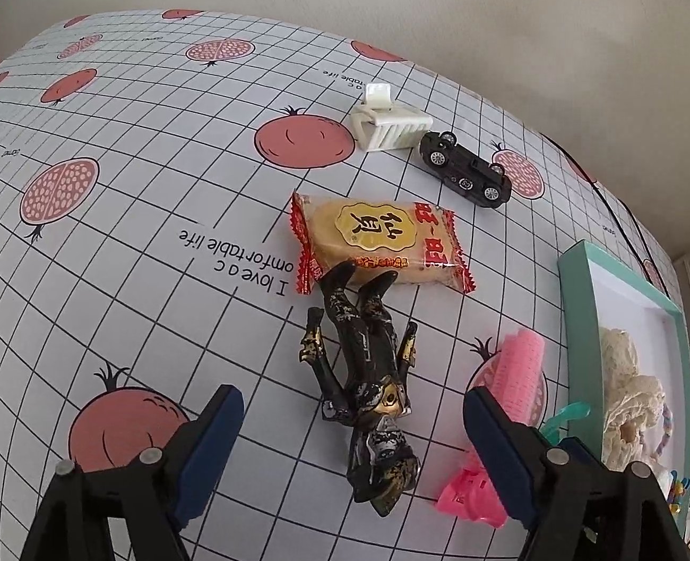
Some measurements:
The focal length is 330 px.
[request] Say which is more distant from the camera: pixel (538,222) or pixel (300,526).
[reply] pixel (538,222)
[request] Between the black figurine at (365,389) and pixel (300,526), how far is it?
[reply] 2.8 inches
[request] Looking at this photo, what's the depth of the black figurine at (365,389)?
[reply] 4.7 inches
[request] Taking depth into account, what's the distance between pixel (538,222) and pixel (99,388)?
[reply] 12.9 inches
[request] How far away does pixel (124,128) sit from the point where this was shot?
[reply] 7.4 inches
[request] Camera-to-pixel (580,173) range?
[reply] 12.6 inches
